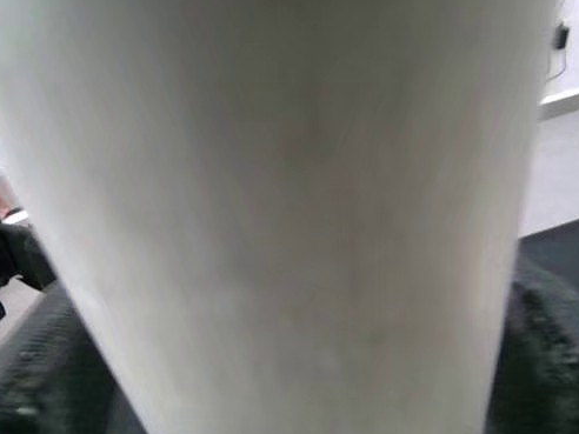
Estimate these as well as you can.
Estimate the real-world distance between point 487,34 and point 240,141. about 23 mm
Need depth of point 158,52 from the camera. about 38 mm
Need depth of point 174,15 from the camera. about 37 mm
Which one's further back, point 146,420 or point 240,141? point 146,420
